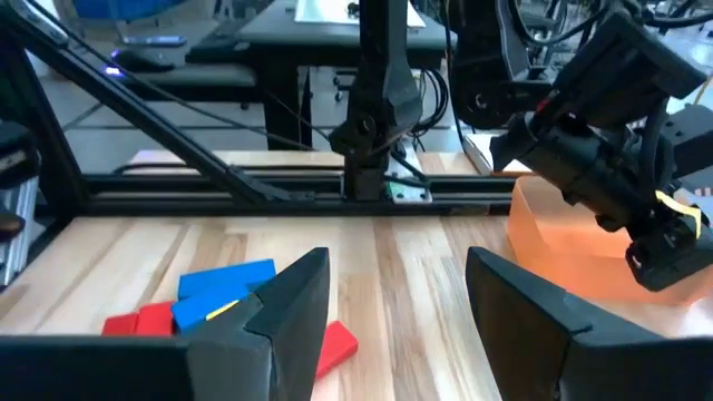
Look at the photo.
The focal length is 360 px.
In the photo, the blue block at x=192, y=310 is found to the left of the gripper.
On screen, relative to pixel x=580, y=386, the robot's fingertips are higher.
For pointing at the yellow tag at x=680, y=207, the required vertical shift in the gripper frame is down.
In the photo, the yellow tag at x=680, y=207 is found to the right of the gripper.
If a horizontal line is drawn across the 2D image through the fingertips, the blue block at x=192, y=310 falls below it.
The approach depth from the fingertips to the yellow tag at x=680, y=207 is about 16.0 centimetres.
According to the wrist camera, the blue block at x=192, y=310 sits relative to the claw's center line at 13.7 centimetres down.
